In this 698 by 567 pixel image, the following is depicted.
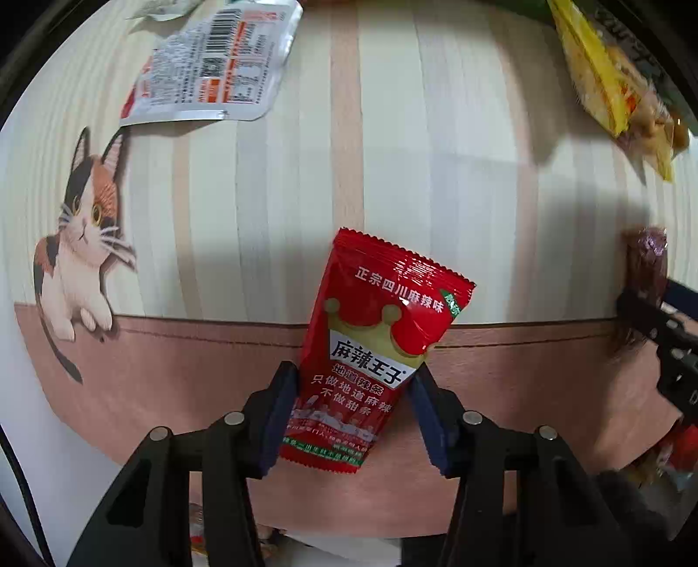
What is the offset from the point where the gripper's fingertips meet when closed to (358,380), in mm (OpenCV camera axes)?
(4, -1, -30)

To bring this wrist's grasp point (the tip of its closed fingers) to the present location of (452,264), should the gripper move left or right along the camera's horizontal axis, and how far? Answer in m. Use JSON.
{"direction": "right", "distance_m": 0.048}

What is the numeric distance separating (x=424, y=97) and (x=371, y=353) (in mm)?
116

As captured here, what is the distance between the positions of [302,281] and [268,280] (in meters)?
0.018

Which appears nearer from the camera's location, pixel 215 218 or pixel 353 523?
pixel 215 218

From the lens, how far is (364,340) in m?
0.096

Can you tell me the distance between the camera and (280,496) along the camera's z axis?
0.184 m

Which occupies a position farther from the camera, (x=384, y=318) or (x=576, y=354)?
(x=576, y=354)

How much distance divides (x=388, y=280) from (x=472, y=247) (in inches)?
2.11

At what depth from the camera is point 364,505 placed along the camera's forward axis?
176 mm

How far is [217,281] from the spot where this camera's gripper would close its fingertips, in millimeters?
82

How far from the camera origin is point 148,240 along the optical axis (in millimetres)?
132

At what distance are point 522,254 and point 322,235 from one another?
0.099m

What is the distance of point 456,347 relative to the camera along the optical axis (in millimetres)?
132

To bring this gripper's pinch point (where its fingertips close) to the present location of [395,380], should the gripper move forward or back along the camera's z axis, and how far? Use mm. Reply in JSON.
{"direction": "back", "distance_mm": 31}

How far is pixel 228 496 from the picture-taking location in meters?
0.043

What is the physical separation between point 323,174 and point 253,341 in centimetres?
9.4

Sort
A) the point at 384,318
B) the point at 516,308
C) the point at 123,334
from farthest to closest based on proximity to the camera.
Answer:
the point at 123,334, the point at 516,308, the point at 384,318

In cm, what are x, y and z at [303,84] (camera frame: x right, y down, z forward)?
(-2.2, -10.2, 10.0)

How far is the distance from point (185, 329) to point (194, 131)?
119 mm

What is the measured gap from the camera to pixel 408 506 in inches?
6.75

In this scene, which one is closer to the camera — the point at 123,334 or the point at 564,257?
the point at 564,257

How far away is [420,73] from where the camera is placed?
93 millimetres

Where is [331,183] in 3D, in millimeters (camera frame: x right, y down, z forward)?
(-8, -50, 113)

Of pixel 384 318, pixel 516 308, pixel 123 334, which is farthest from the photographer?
pixel 123 334

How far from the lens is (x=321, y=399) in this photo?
0.106 m

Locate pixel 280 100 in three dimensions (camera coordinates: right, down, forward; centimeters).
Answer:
(-3.4, -9.5, 10.3)
